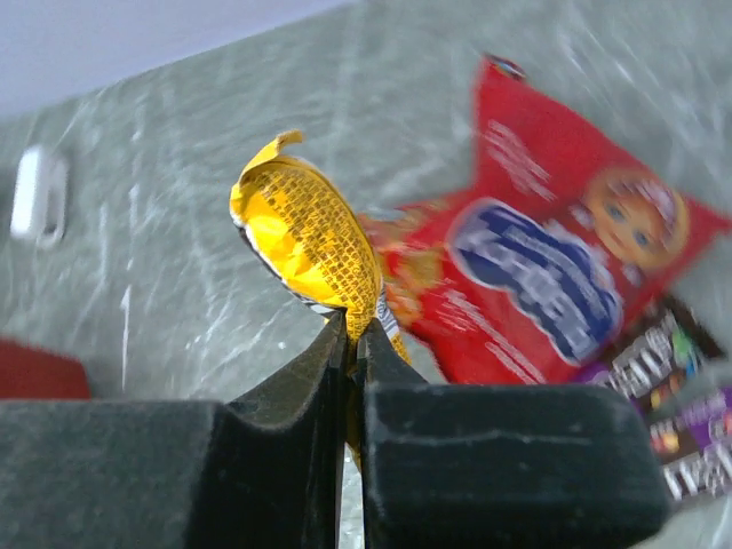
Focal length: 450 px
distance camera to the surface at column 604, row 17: 397 millimeters.
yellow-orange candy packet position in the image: column 305, row 238
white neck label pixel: No white neck label in view.
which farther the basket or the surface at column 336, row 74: Can't see any basket.
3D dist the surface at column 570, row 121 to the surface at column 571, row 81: 108 millimeters.
